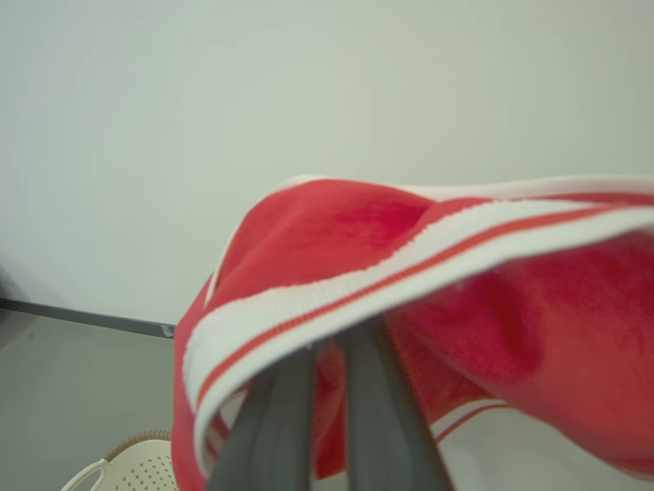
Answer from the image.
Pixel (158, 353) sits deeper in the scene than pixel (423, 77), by 42.1 cm.
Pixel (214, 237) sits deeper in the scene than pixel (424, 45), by 25.3 cm.
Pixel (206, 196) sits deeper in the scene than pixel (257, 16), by 17.4 cm.
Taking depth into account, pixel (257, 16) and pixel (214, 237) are 36.4 cm apart.
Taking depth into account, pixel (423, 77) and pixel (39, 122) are 67.2 cm apart.
